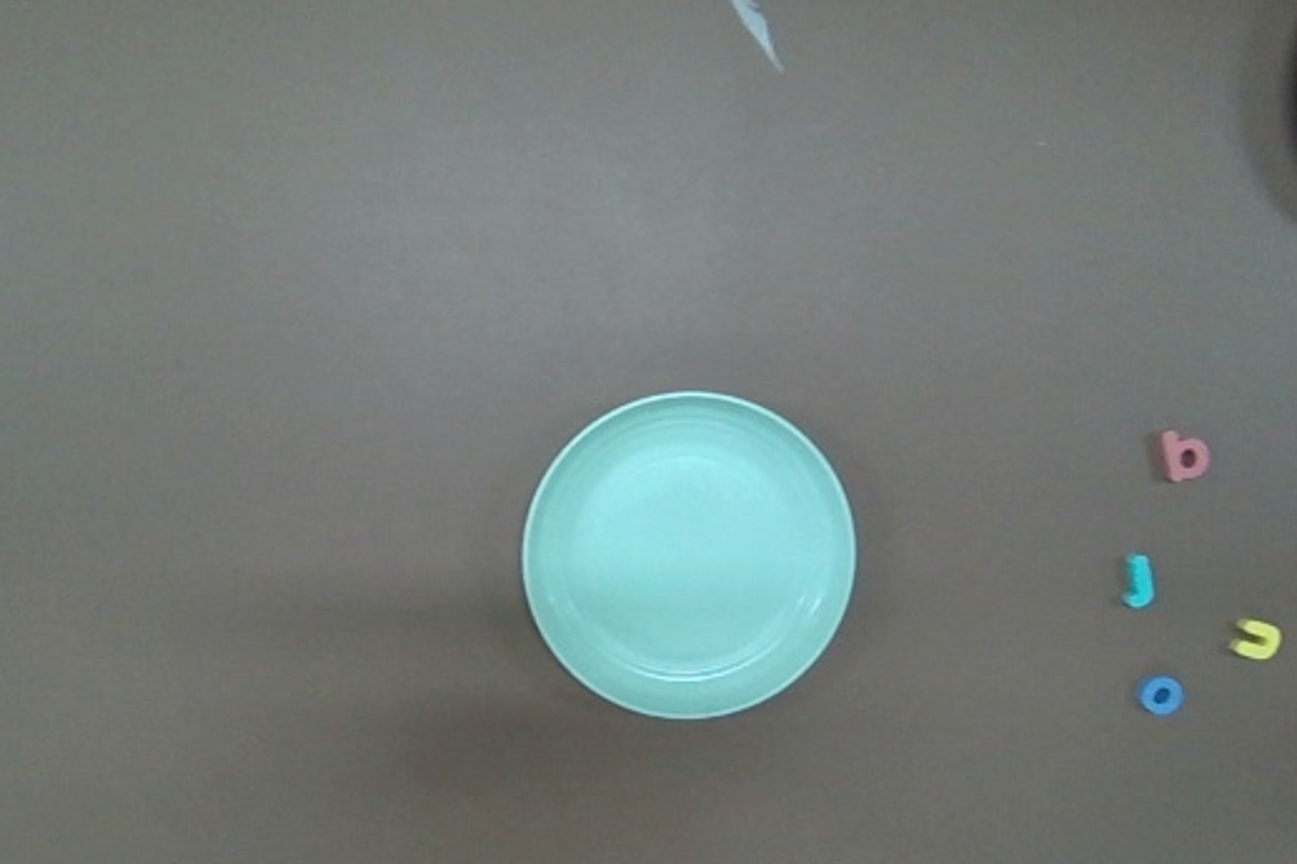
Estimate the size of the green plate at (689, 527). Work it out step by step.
Real size ≈ 19.7 cm
Opposite edges: (524, 555), (855, 555)
Size in pixels = 855 − 524 = 331 px
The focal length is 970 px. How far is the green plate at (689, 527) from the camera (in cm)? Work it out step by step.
Distance from the camera = focal length × real size ÷ size in pixels = 970 × 19.7 ÷ 331 = 57.7 cm
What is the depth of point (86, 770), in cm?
62.0
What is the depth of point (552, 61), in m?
0.560
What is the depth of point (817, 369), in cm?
58.6
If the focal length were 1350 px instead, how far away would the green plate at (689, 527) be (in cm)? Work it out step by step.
Distance from the camera = focal length × real size ÷ size in pixels = 1350 × 19.7 ÷ 331 = 80.3 cm
